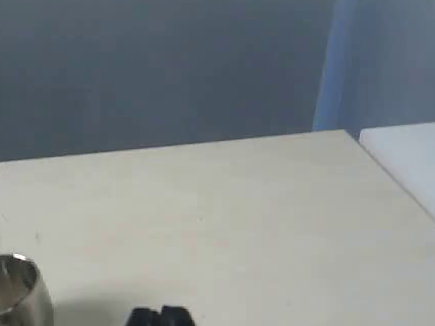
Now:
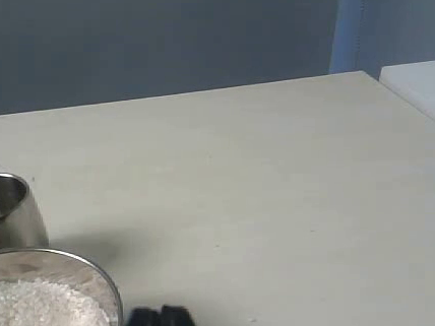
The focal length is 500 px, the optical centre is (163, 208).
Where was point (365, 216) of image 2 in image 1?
[335, 291]
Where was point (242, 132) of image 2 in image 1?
[230, 194]
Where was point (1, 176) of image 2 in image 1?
[15, 257]
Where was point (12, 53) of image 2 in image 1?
[17, 96]
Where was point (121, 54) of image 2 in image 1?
[119, 98]
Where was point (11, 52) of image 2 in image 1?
[16, 95]
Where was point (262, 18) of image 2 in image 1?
[253, 69]
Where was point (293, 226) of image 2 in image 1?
[271, 299]
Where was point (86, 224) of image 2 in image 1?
[87, 289]
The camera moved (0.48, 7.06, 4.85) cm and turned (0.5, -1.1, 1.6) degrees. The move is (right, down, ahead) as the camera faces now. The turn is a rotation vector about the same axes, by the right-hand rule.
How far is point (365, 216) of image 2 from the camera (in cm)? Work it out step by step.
Same point in image 1: (335, 291)
Lens distortion: small
Corrected for the turn = (335, 291) rotated by (-0.5, 1.1, -1.6) degrees = (348, 291)
Disparity in y = 291 - 216 = 75 px
Pixels from centre = 291 - 208 = 83 px
Depth = (focal length × move down - pixels from centre × move ahead) / disparity = (500 × 7.06 - 83 × 4.85) / 75 = (3530 - 402.55) / 75 = 3127.45 / 75 = 41.7 cm
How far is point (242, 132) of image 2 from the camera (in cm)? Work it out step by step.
Same point in image 1: (230, 194)
Lens distortion: small
Corrected for the turn = (230, 194) rotated by (-0.5, 1.1, -1.6) degrees = (239, 196)
Disparity in y = 196 - 132 = 64 px
Pixels from centre = 196 - 208 = -12 px
Depth = (focal length × move down - pixels from centre × move ahead) / disparity = (500 × 7.06 - (-12) × 4.85) / 64 = (3530 - (-58.2)) / 64 = 3588.2 / 64 = 56.1 cm
